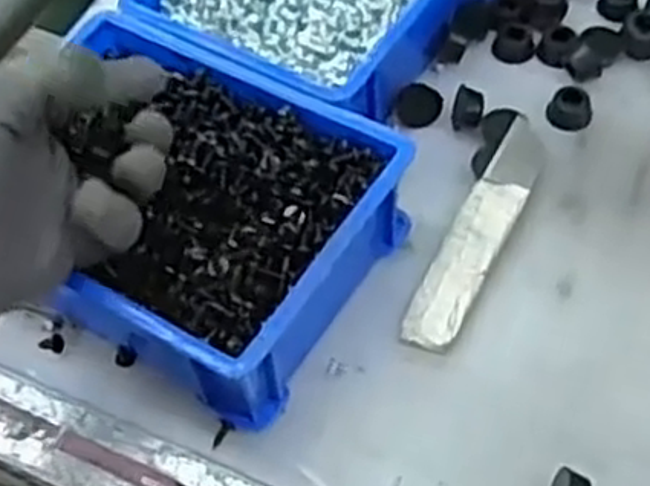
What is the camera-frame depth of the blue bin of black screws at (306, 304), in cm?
50.0
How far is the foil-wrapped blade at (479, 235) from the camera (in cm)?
51.8
